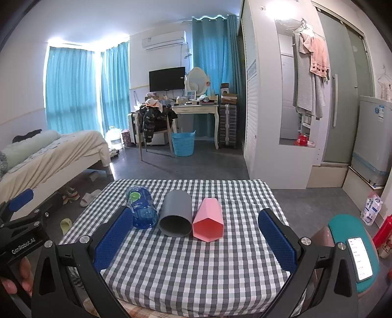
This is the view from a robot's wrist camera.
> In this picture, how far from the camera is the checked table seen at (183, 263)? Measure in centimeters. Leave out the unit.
24.1
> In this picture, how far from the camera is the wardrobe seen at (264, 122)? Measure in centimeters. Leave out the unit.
106.7
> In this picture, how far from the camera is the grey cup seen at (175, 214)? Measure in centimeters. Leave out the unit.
28.1
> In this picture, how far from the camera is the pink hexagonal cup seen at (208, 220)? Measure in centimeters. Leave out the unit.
27.2
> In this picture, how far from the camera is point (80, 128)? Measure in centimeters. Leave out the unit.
256.1
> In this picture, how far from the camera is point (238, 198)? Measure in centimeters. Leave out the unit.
42.2
